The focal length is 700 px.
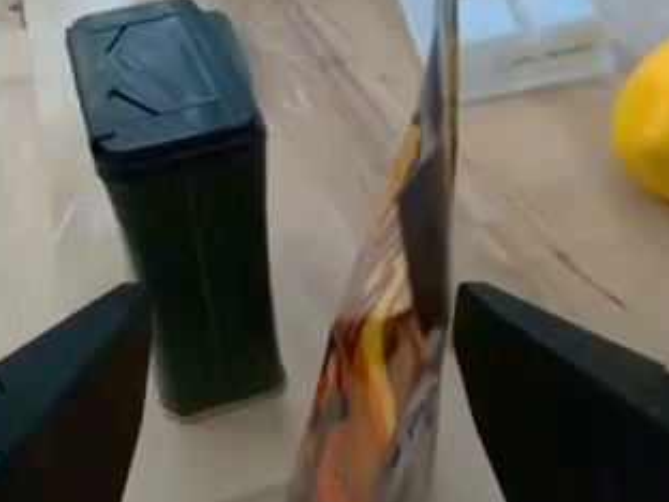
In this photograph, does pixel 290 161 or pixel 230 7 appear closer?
pixel 290 161

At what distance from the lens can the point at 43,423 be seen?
0.200ft

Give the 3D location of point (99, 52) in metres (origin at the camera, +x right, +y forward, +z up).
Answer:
(-0.048, 0.135, 0.041)

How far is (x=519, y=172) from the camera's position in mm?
235

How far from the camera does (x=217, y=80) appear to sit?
0.13m

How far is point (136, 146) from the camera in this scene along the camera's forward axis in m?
0.12

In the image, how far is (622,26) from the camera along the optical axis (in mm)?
303

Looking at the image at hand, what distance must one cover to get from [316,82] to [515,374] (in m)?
0.20

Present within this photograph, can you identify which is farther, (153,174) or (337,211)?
(337,211)

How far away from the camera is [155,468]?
0.16 m

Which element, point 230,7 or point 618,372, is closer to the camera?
point 618,372

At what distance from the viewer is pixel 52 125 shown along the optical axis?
0.837ft

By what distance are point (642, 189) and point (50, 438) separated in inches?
8.31

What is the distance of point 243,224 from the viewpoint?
0.13 meters

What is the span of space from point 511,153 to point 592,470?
6.96 inches

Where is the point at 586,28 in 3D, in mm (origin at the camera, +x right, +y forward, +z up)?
(89, 255, 80)

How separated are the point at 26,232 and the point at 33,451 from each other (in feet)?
0.57

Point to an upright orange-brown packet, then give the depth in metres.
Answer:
(389, 352), 0.106 metres
